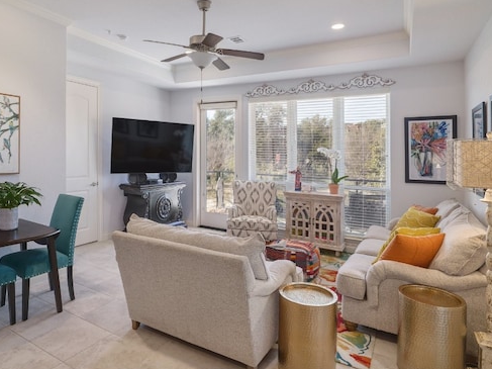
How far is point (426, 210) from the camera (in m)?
3.756
